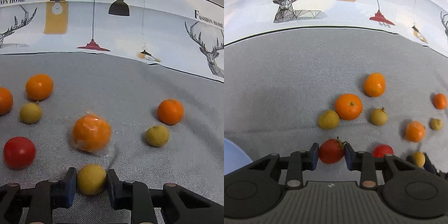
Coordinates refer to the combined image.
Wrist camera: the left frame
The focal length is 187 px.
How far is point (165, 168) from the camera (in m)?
0.18
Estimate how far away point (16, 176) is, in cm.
15.3
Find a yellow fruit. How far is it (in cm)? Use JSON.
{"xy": [91, 179], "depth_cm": 12.3}
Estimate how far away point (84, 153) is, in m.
0.18
